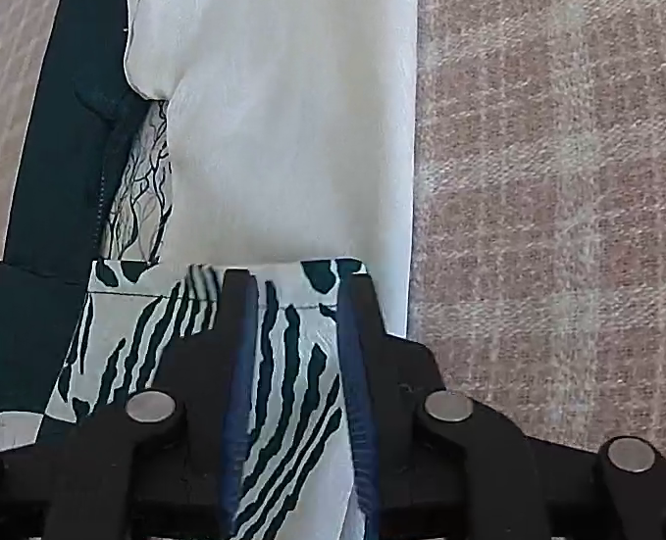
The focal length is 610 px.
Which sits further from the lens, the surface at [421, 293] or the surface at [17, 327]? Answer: the surface at [17, 327]
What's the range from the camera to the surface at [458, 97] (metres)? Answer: Maybe 0.166 meters.
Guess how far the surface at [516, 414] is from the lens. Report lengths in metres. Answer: It's 0.141 meters away.
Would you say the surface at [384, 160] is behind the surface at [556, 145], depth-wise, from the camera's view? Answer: Yes.
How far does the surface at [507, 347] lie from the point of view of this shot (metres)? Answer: About 0.146 meters from the camera.
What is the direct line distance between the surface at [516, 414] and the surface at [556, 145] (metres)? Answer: My estimate is 0.067 meters.
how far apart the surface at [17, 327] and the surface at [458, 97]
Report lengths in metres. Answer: The distance is about 0.245 meters.
